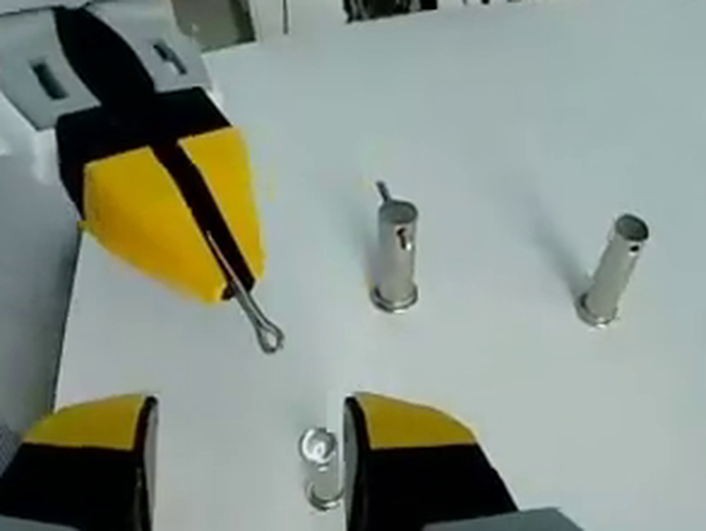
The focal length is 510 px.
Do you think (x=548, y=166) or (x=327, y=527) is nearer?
(x=327, y=527)

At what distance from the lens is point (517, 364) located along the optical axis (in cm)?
25.9

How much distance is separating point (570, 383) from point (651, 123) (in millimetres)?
287

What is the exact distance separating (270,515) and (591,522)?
5.81 inches

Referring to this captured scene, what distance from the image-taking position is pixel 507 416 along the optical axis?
0.782 feet

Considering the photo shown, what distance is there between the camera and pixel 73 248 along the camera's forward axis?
1.125ft

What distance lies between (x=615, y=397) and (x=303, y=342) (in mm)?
174

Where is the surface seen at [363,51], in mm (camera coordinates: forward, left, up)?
(519, -19, 228)

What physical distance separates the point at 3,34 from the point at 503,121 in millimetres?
378

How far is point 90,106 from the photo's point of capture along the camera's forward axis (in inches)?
5.15

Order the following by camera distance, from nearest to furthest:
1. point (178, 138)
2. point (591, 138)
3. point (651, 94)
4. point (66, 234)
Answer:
point (178, 138)
point (66, 234)
point (591, 138)
point (651, 94)

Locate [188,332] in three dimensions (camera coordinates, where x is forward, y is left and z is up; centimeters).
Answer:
(28.0, 9.2, -4.0)

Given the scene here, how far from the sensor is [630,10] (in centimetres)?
59.3

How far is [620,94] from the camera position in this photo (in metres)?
0.434

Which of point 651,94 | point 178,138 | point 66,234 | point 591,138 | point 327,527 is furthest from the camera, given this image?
point 651,94

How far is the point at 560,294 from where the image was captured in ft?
0.943

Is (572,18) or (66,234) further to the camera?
(572,18)

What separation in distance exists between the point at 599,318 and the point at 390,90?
11.42 inches

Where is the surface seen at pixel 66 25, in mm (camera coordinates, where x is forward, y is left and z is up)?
(145, 100, 85)

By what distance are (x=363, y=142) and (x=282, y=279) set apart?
0.492ft

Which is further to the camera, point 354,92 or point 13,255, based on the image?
point 354,92

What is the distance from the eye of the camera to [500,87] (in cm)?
45.1

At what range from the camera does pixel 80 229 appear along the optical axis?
354mm
